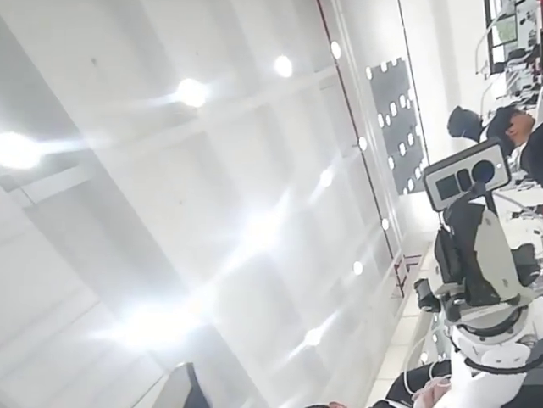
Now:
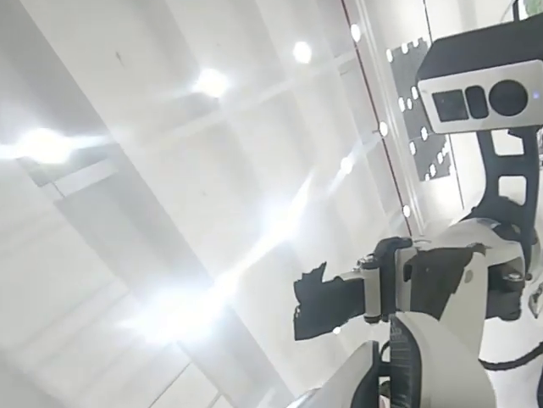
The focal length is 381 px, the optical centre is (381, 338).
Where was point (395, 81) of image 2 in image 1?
[374, 98]
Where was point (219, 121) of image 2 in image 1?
[198, 131]
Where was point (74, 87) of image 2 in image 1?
[47, 92]
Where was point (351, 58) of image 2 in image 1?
[331, 74]
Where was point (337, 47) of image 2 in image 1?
[318, 62]
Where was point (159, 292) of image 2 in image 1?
[132, 302]
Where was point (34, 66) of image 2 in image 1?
[5, 69]
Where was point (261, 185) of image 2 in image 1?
[240, 195]
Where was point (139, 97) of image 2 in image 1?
[115, 104]
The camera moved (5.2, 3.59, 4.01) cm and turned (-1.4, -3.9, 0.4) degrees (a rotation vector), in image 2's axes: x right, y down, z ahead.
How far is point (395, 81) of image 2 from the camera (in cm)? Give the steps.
Same point in image 1: (374, 98)
Lens distortion: small
With the camera's turn undone = (374, 98) rotated by (1.4, 3.9, -0.4) degrees = (398, 85)
Disparity in y = 85 - 81 = 4 px, too small to triangulate
Depth ~ 627.3 cm
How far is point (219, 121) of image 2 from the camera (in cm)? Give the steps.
Same point in image 1: (198, 131)
Lens distortion: small
With the camera's turn undone = (198, 131) rotated by (1.4, 3.9, -0.4) degrees = (225, 126)
Disparity in x = 225 - 219 = 6 px, too small to triangulate
Depth ~ 405.9 cm
